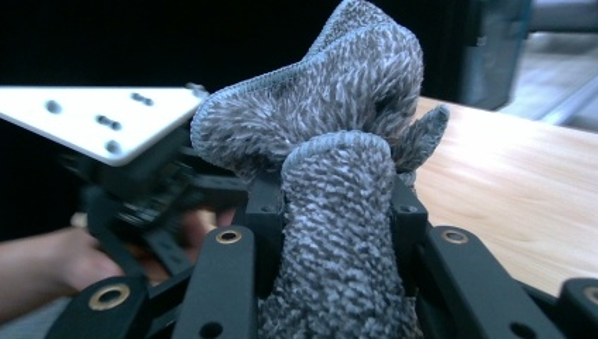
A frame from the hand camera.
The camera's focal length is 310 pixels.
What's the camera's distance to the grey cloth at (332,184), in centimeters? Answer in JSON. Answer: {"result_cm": 7.8}
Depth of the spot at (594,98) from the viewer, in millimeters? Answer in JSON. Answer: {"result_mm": 1387}
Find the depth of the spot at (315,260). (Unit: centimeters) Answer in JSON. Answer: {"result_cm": 6.9}
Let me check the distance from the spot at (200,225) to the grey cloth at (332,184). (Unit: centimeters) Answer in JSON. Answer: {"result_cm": 15.6}
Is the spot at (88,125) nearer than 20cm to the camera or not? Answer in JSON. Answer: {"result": true}
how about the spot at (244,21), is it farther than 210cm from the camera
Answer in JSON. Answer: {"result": false}
